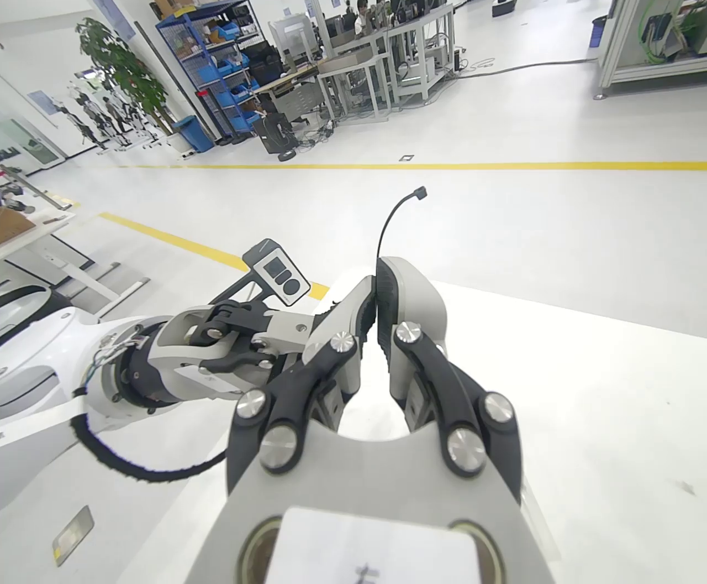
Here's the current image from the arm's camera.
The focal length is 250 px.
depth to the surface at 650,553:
0.214 m
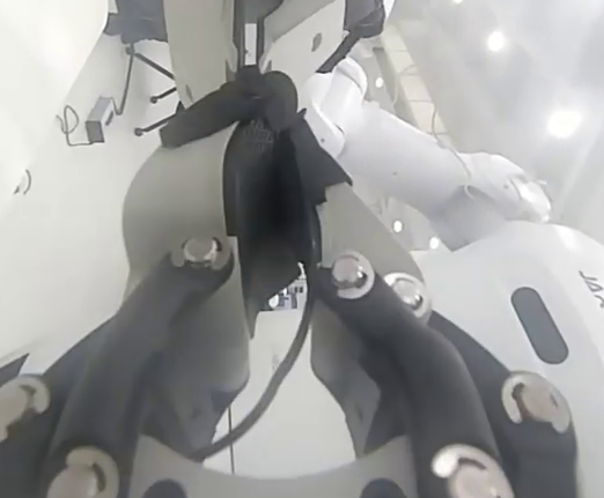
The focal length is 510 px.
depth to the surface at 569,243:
0.510 m
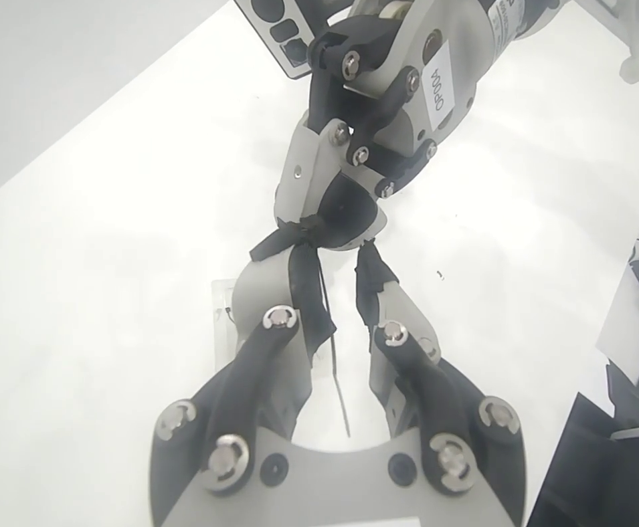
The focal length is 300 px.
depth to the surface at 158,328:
0.292 m
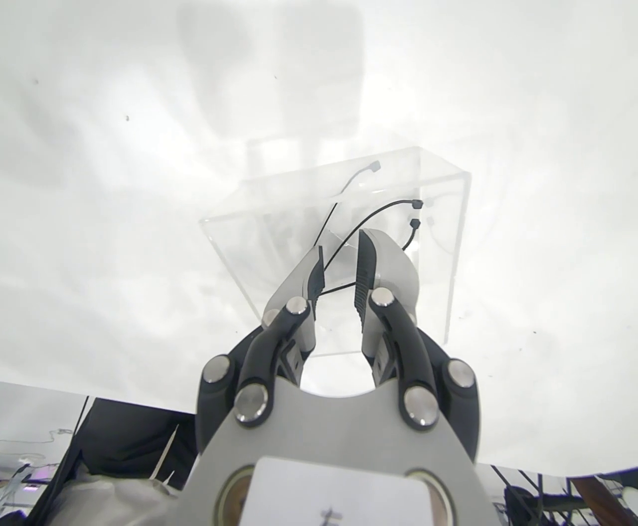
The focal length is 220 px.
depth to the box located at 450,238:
0.131 m
